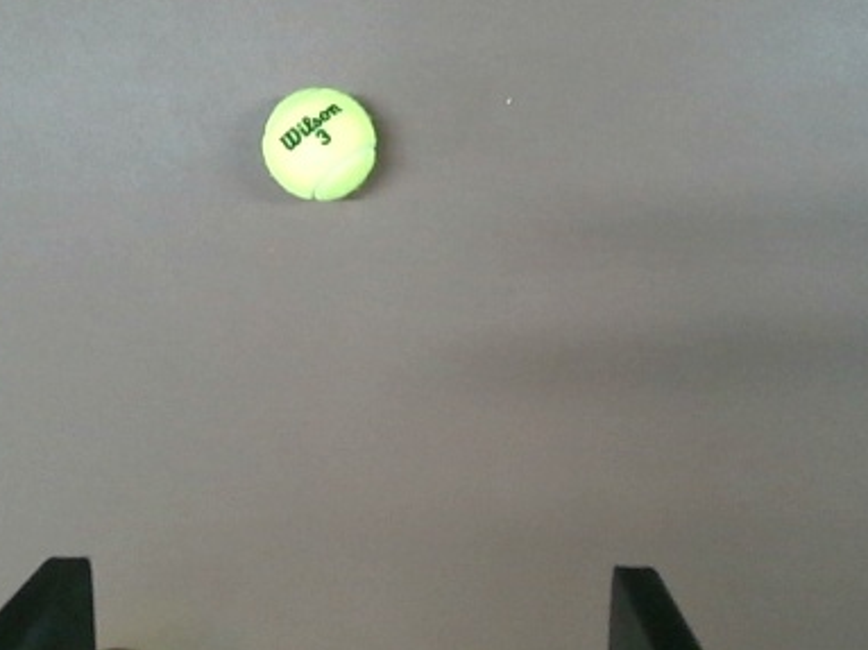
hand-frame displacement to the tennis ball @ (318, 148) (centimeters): 4.3 to the left / 11.0 up / 35.9 forward
